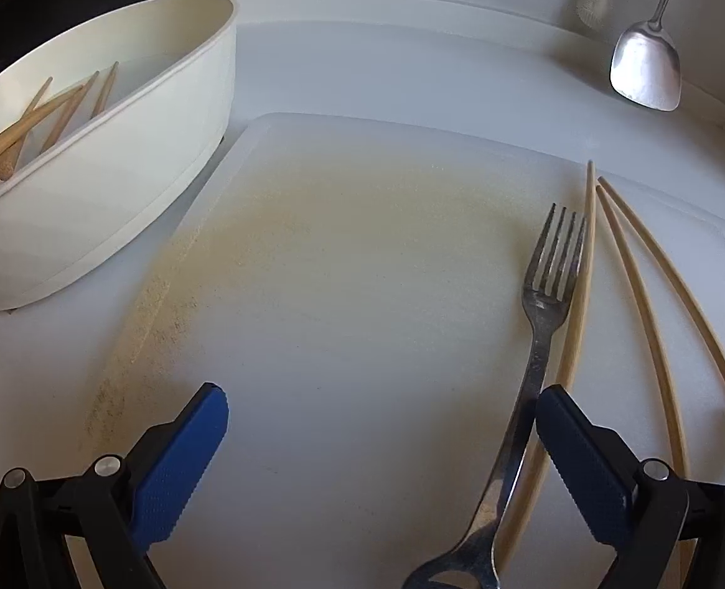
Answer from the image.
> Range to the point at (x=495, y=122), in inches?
about 9.3 inches
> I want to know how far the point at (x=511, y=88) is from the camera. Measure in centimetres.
about 27.3 centimetres
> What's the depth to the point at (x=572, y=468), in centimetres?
about 7.9 centimetres
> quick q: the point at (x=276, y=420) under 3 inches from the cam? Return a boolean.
false
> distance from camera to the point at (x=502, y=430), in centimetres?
about 11.7 centimetres
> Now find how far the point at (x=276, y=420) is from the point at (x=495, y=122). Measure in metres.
about 0.232 metres
